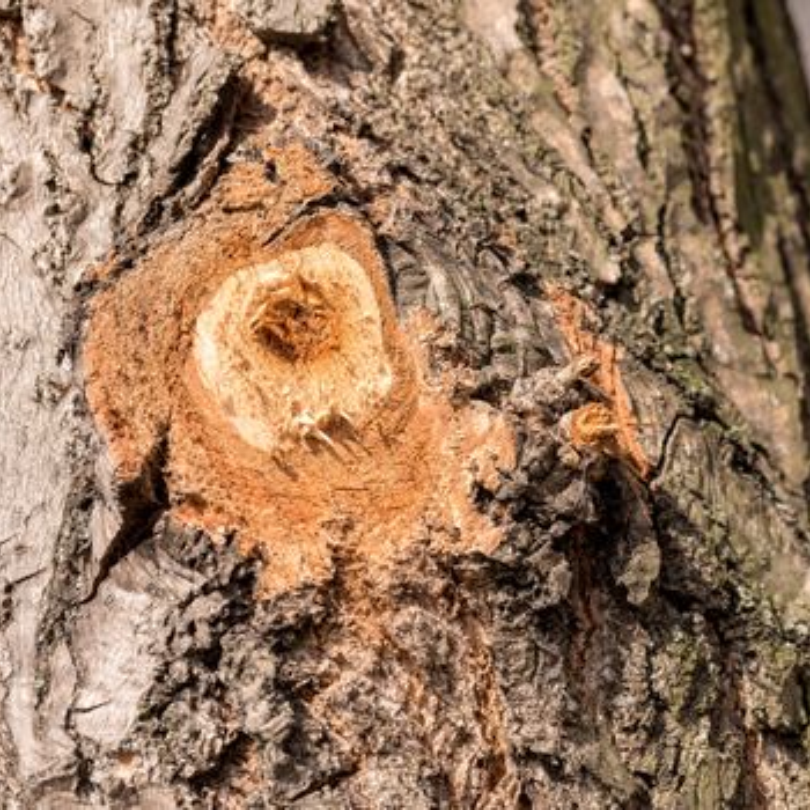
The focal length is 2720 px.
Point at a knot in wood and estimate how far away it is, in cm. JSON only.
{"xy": [295, 348], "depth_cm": 68.1}
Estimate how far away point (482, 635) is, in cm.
67.0
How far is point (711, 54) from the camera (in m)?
0.83
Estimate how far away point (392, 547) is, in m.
0.67
